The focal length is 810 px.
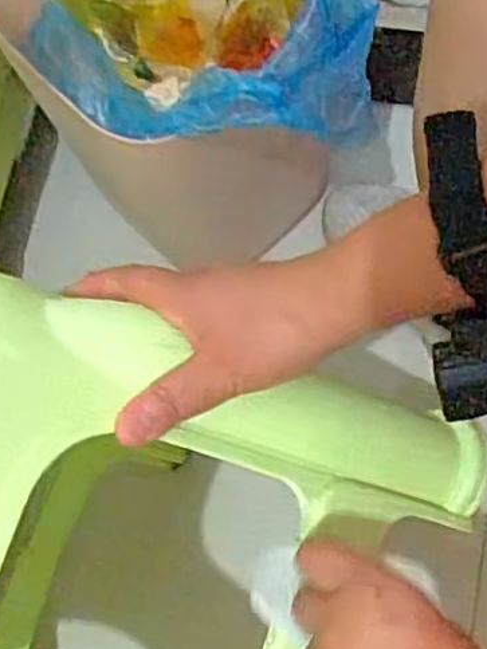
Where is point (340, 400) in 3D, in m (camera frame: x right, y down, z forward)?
(0.053, 0.042, 0.440)

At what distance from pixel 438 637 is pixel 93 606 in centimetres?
44.8

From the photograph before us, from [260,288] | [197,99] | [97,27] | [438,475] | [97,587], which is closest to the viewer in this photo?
[260,288]

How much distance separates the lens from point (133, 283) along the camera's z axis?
1.283 feet

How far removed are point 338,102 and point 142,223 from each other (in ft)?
0.960

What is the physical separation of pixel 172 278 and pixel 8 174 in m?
0.408

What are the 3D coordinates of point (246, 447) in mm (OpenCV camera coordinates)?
(2, 60, 393)

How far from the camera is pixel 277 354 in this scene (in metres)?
0.346

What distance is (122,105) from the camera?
57.4cm

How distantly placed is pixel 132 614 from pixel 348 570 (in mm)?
408

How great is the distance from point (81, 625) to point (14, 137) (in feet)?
1.371

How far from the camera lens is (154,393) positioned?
355mm

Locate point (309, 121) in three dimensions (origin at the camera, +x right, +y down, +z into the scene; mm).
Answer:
(44, -130, 531)

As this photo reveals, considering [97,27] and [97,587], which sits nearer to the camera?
[97,27]

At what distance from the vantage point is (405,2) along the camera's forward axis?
0.715m

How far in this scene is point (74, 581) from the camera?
68.6cm

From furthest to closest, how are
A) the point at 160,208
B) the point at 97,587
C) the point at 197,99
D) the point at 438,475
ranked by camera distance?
the point at 160,208, the point at 97,587, the point at 197,99, the point at 438,475

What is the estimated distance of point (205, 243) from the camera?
797 millimetres

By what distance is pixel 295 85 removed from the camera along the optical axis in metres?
0.528

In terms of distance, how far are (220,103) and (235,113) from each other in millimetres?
11

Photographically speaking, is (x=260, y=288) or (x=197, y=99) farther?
(x=197, y=99)

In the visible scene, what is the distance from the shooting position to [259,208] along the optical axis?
0.778 m
